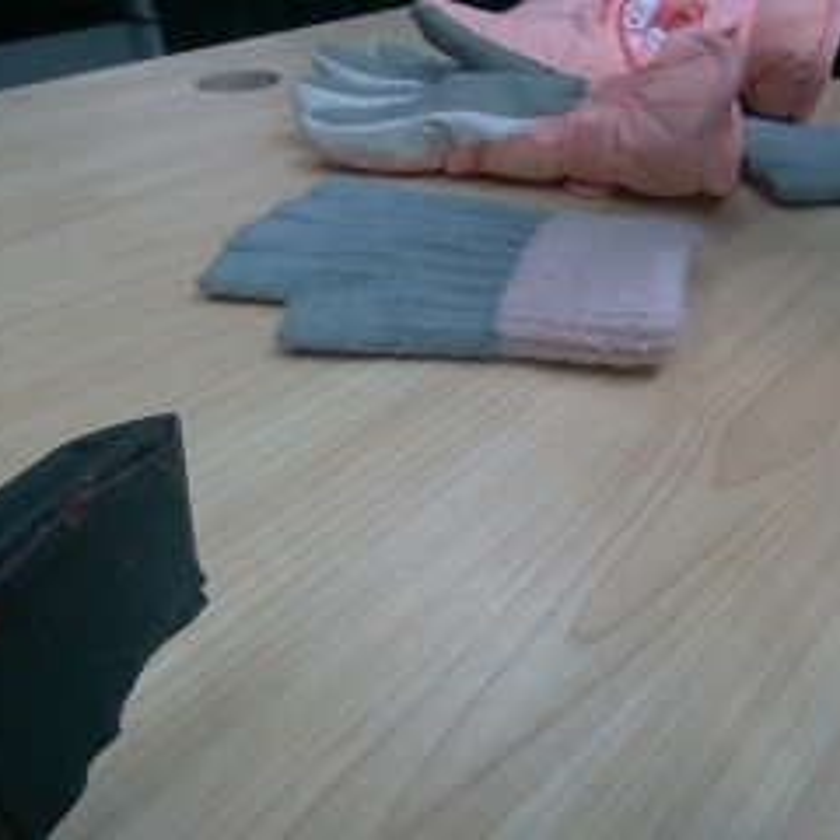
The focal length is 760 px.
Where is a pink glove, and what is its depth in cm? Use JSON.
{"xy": [593, 106], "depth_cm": 30.3}
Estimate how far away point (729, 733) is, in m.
0.135
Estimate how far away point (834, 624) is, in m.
0.153
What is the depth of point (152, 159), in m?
0.353
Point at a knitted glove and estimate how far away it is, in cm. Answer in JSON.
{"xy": [453, 274], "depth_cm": 24.4}
